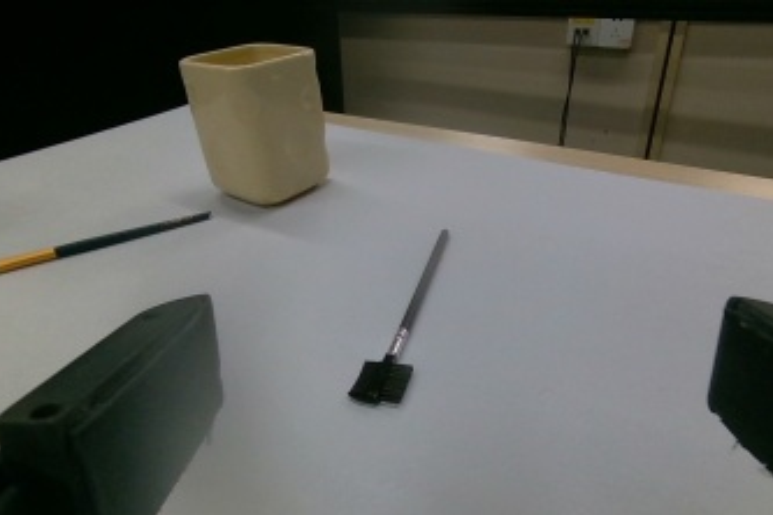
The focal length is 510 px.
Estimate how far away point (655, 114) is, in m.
1.36
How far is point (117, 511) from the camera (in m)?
0.06
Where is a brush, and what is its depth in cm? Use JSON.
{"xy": [381, 381], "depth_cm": 23.8}
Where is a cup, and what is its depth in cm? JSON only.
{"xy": [251, 82], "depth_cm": 35.5}
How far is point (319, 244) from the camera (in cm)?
35.8
